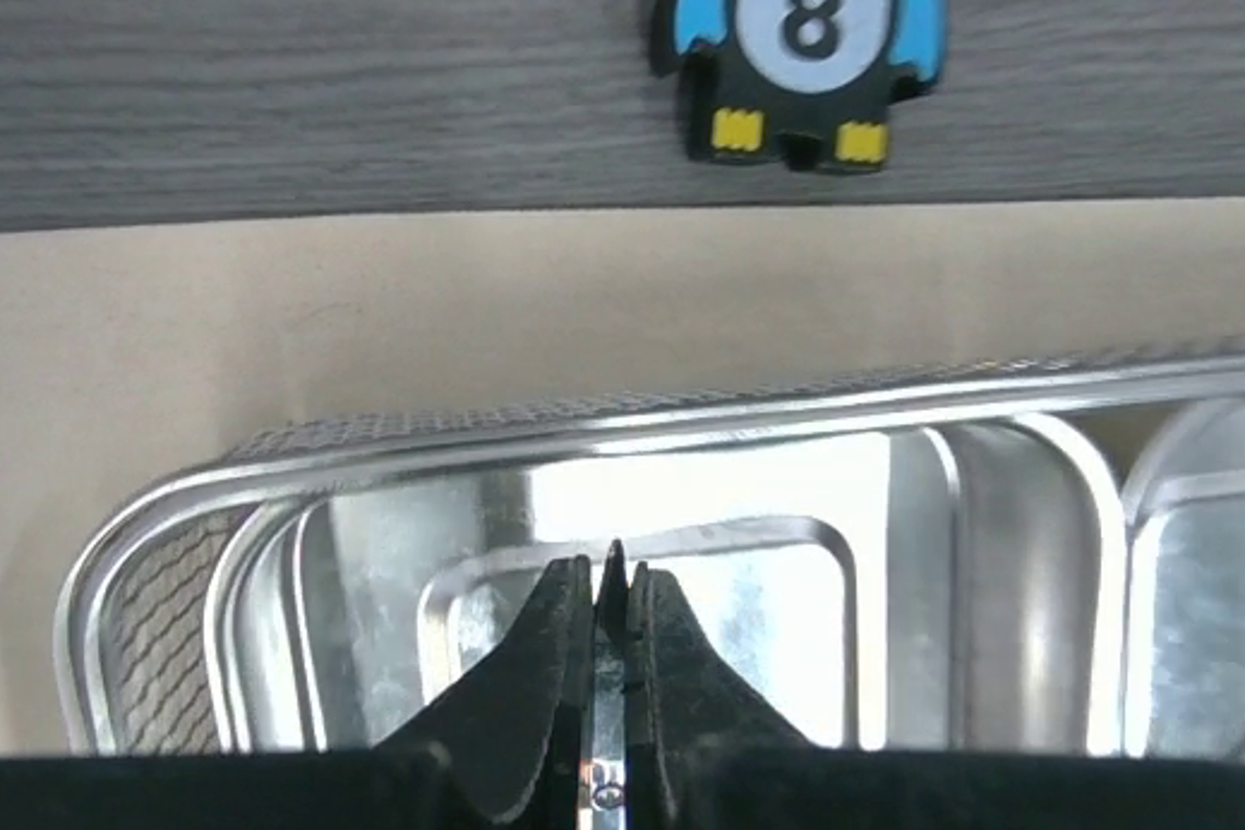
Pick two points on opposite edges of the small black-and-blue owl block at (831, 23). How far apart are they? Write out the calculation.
True size ≈ 5.5 cm
Opposite edges: (656, 23), (943, 23)
Size in pixels = 943 - 656 = 287 px
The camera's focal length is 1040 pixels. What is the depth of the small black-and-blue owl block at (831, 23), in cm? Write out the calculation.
Depth = focal length · true size / size in pixels = 1040 · 5.5 / 287 = 19.9 cm
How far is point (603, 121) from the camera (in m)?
0.206
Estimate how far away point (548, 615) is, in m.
0.117
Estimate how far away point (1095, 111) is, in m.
0.222
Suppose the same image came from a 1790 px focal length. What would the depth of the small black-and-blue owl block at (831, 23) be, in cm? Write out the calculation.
Depth = focal length · true size / size in pixels = 1790 · 5.5 / 287 = 34.3 cm
